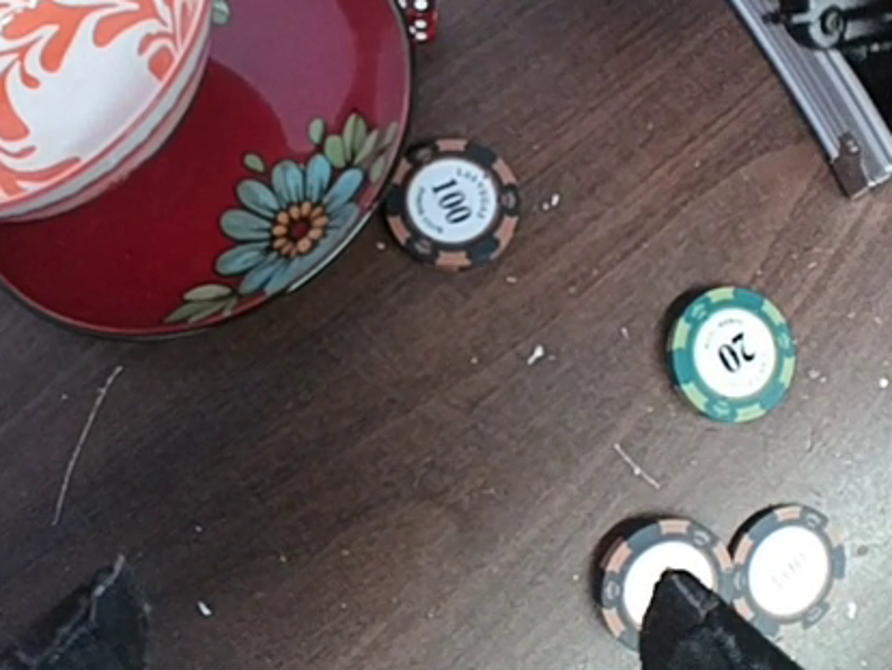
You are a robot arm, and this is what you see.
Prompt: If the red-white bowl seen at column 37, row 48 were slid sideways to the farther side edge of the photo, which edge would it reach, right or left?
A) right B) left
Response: A) right

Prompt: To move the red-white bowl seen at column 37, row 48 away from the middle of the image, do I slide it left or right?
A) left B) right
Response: A) left

